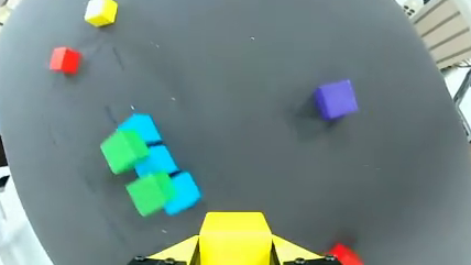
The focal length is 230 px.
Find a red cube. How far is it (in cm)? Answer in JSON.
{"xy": [65, 58], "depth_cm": 23.0}
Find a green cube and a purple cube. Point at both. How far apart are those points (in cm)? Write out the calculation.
Green cube: pixel (151, 190), depth: about 18.5 cm
Purple cube: pixel (335, 97), depth: about 18.7 cm
Offset across the image: about 17.8 cm
Depth offset = 18.7 - 18.5 = 0.2 cm
Straight-line distance = sqrt(offset across the image^2 + depth offset^2) = sqrt(17.8^2 + 0.2^2) = 17.8 cm
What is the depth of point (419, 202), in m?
0.21
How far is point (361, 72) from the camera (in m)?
0.21
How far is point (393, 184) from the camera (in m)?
0.21
